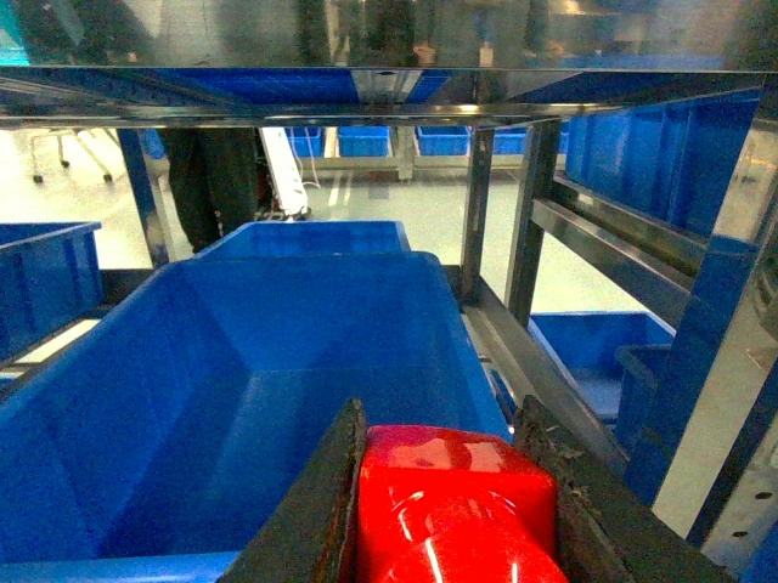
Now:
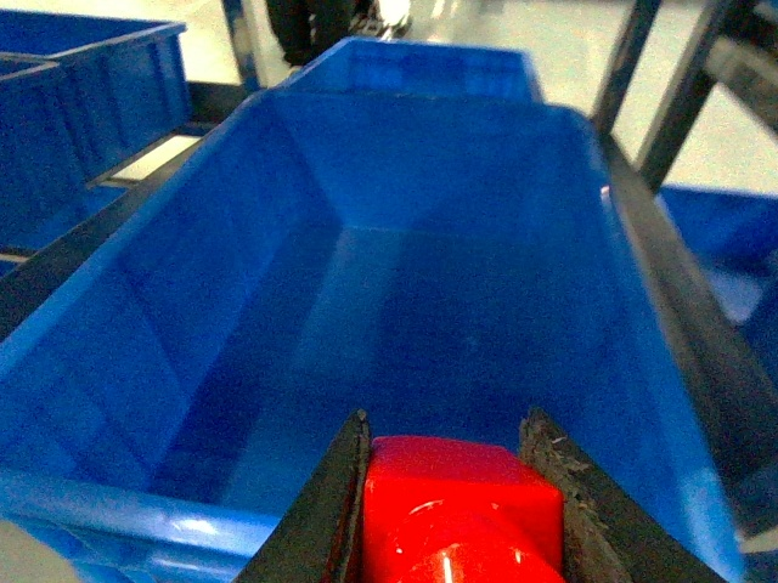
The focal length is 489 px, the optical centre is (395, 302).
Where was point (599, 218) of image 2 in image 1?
[447, 322]
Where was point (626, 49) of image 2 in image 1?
[477, 216]
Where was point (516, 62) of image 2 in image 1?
[391, 229]
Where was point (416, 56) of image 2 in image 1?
[309, 232]
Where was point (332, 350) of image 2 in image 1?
[244, 480]
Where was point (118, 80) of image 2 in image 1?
[31, 273]
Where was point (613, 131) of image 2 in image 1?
[480, 276]
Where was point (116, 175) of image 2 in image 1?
[19, 360]
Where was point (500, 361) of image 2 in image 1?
hidden
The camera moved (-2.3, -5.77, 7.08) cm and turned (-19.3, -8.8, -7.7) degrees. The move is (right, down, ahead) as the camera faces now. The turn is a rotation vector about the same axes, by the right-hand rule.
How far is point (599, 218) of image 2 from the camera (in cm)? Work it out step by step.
In image 1: (447, 322)
Lens distortion: small
Corrected for the turn = (447, 322) rotated by (19.3, 8.8, 7.7) degrees = (538, 164)
Disparity in x = 538 − 599 = -61 px
Pixels from centre = 538 − 395 = 143 px
Depth = (focal length × move right − pixels from centre × move ahead) / disparity = (489 × (-2.3) − 143 × 7.08) / (-61) = (-1124.7 − 1012.44) / (-61) = -2137.14 / (-61) = 35.0 cm
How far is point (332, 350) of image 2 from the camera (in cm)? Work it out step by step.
In image 1: (244, 480)
Lens distortion: small
Corrected for the turn = (244, 480) rotated by (19.3, 8.8, 7.7) degrees = (320, 290)
Disparity in y = 290 − 350 = -60 px
Pixels from centre = 290 − 302 = -12 px
Depth = (focal length × move down − pixels from centre × move ahead) / disparity = (489 × (-5.77) − (-12) × 7.08) / (-60) = (-2821.53 − (-84.96)) / (-60) = -2736.57 / (-60) = 45.6 cm
